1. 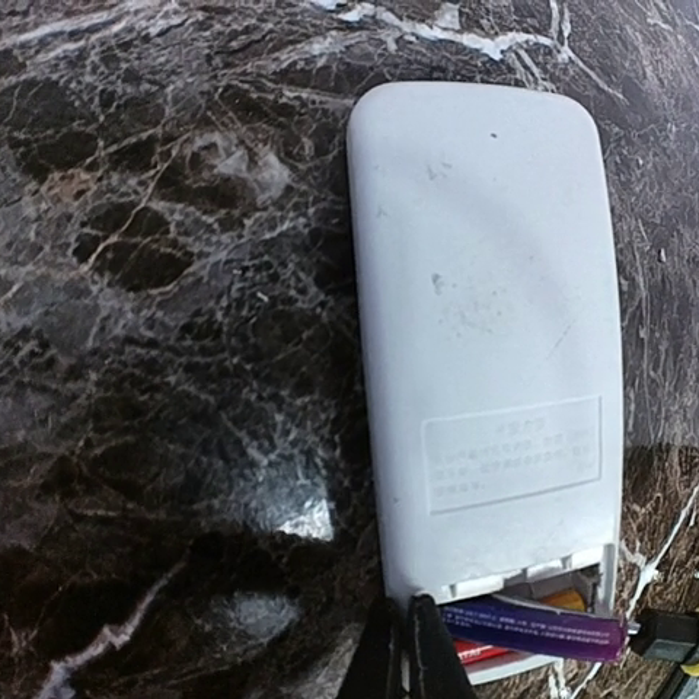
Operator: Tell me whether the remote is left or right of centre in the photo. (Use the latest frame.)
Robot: right
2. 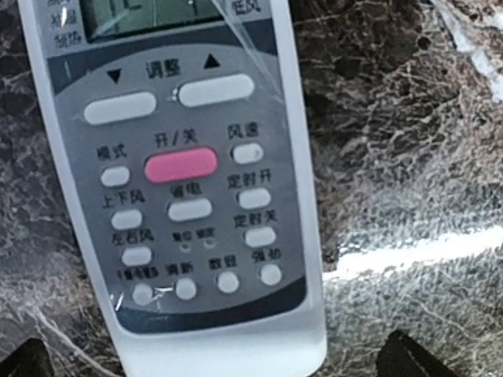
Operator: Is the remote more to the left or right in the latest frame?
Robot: left
